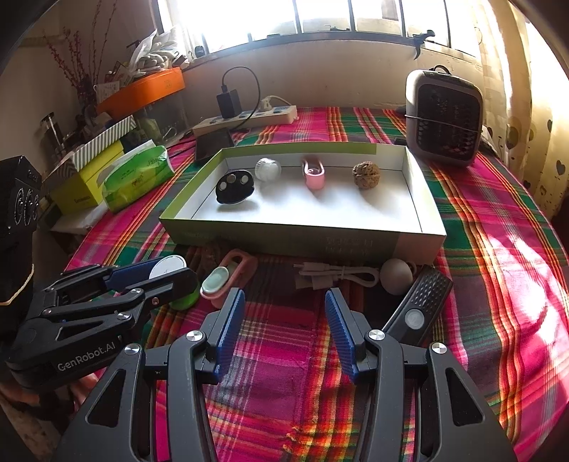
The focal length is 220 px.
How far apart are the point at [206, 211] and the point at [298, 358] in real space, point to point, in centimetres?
around 18.1 centimeters
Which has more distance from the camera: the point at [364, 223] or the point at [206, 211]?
the point at [206, 211]
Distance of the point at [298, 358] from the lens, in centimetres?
around 12.0 centimeters
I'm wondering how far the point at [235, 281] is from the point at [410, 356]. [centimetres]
around 11.9 centimeters
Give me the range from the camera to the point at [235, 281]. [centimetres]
around 15.0 centimeters
